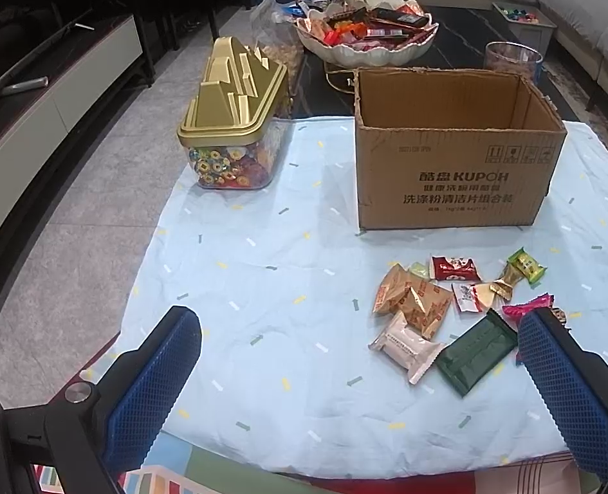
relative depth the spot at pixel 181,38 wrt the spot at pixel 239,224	1668 mm
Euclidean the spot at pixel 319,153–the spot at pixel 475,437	454 mm
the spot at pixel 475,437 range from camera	313 mm
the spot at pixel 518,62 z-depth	482 mm
